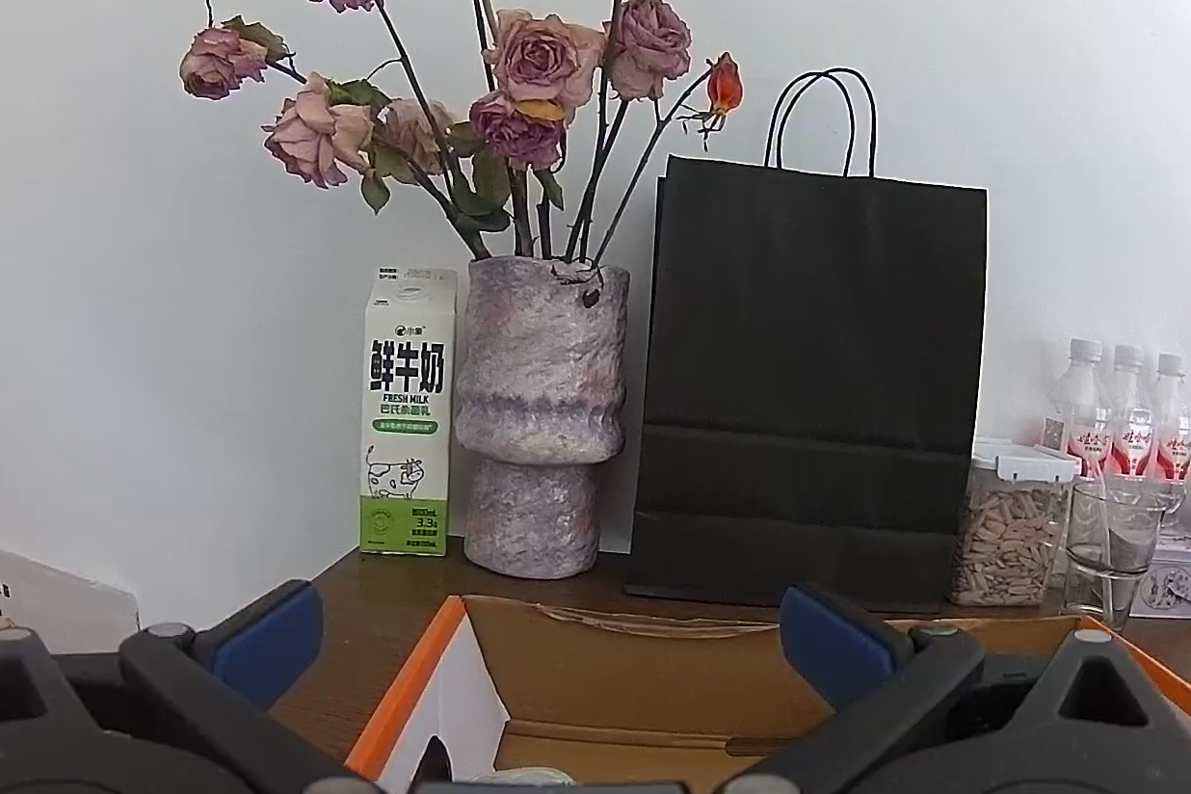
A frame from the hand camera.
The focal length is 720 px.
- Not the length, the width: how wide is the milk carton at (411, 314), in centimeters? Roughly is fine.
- 7 cm
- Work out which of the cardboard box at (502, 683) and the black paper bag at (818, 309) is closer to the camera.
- The cardboard box
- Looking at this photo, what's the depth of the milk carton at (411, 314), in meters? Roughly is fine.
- 0.56 m
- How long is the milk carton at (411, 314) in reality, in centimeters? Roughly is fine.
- 23 cm
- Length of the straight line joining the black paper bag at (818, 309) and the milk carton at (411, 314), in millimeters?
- 310 mm
